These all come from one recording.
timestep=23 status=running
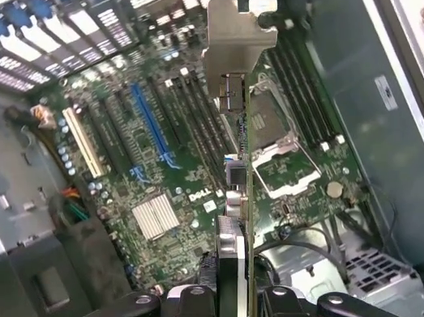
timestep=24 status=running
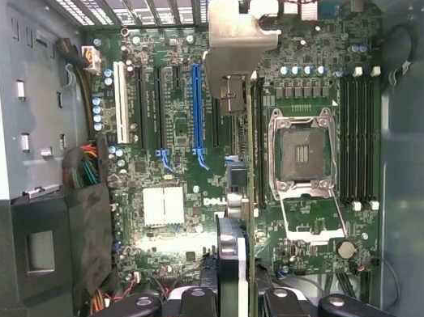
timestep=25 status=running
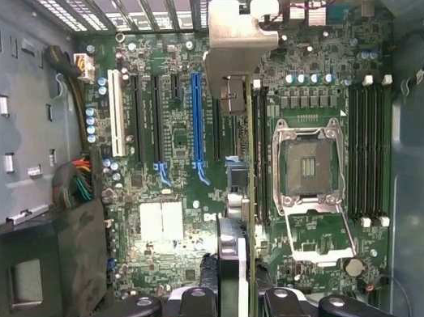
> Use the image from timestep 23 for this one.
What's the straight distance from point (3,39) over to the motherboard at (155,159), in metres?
0.185 m
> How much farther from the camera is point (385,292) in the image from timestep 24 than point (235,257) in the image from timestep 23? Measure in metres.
0.229 m
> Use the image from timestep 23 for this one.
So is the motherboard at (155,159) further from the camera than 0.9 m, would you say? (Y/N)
N
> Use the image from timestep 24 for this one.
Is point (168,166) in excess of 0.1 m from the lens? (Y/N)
Y
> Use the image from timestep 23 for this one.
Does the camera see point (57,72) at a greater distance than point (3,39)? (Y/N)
Y
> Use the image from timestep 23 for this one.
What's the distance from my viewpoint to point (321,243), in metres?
0.398 m
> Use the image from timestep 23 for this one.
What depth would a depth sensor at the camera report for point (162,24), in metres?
0.373 m
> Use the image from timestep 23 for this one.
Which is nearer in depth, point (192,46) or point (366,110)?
point (366,110)
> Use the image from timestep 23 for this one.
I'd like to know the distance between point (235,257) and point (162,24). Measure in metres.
0.321 m
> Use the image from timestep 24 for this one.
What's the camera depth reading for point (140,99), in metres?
0.352 m
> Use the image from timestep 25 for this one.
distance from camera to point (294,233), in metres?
0.344 m
